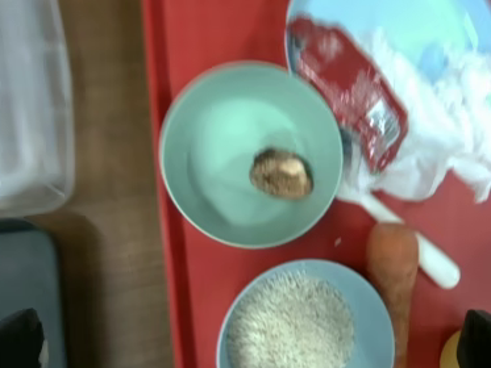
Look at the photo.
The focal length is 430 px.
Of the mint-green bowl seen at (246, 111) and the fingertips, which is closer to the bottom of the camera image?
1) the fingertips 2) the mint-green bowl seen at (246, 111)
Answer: 1) the fingertips
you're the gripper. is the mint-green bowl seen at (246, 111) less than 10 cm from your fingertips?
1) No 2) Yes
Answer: 1) No
